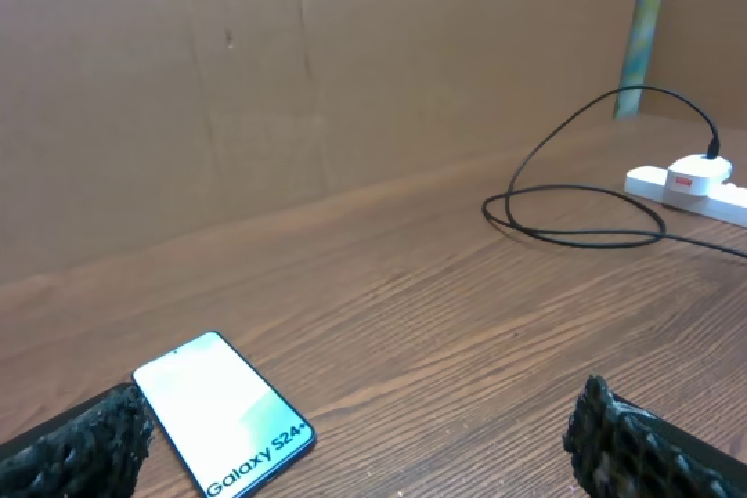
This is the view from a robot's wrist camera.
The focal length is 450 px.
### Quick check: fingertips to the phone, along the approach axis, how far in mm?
The gripper's remaining advance to be level with the phone is 137 mm.

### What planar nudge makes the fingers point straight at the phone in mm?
For a straight-on approach to the phone, shift the end effector 83 mm to the left and 160 mm down.

